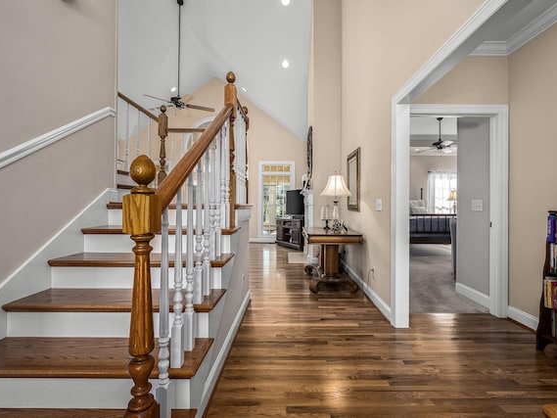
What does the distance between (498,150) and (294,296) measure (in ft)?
8.42

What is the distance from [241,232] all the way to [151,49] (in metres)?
5.45

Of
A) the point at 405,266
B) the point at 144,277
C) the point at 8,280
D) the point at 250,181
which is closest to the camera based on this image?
the point at 144,277

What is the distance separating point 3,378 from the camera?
1.23m

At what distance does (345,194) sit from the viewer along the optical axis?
3841 mm

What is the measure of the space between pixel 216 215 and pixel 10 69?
1287mm

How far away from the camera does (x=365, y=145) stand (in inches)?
143

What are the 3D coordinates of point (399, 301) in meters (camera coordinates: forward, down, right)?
(2.57, 0.79, 1.04)

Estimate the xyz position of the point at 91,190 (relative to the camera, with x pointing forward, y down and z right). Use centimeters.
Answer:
(231, -14, -139)

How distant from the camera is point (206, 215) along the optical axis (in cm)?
161

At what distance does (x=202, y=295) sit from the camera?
1563mm

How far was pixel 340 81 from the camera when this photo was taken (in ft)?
16.8

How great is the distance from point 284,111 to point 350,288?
219 inches

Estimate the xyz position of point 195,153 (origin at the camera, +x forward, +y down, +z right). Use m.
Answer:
(1.39, -0.25, -0.38)

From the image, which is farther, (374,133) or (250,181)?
(250,181)

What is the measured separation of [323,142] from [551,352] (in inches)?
155

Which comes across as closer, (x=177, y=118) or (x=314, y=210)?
(x=314, y=210)

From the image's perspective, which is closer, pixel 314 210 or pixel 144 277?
pixel 144 277

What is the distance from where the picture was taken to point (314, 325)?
264cm

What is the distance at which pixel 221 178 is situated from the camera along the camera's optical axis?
198cm

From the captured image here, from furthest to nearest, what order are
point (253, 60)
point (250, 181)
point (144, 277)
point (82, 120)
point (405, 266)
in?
point (250, 181)
point (253, 60)
point (405, 266)
point (82, 120)
point (144, 277)

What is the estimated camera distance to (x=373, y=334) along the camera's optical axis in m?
2.46

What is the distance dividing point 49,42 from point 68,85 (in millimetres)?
255
